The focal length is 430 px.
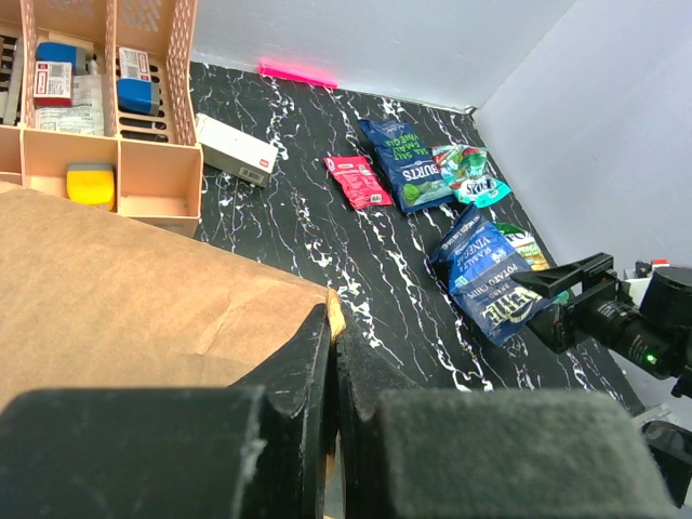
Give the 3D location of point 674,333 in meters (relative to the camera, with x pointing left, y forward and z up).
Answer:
(-0.364, 0.453, -0.077)

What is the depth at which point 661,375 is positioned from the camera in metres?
0.466

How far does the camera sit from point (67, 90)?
50.1 cm

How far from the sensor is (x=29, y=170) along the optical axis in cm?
41.8

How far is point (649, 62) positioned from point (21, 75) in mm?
950

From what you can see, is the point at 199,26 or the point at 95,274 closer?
the point at 95,274

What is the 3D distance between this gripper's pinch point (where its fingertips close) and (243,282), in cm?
12.8

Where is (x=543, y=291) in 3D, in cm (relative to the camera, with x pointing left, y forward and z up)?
(-27.2, 55.8, -3.8)

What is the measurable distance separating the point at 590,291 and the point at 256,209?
1.475 feet

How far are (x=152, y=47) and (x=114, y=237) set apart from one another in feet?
1.499

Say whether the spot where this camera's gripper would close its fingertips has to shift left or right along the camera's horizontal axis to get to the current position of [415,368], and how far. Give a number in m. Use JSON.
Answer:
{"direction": "right", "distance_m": 0.103}

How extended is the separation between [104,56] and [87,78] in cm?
6.1

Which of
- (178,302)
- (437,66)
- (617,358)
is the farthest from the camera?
(437,66)

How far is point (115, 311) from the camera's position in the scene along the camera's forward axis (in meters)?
0.228

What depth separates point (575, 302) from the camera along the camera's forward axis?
0.538 m

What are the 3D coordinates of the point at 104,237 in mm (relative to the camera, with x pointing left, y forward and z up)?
(154, 277, 17)

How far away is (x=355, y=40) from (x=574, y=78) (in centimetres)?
45.3

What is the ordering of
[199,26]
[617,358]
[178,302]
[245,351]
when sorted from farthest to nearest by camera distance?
[617,358] → [199,26] → [178,302] → [245,351]

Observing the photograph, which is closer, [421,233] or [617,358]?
[421,233]

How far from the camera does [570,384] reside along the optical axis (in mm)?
669

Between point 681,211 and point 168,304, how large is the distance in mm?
819

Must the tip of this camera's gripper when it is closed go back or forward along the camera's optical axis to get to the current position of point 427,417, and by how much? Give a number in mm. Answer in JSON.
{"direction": "back", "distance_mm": 117}

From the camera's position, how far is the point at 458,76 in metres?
0.933

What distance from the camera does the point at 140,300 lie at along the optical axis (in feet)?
0.776

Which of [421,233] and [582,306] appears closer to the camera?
[582,306]

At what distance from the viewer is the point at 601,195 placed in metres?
0.803

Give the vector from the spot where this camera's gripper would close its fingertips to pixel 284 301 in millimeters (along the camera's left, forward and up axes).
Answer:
(30, 105, -4)
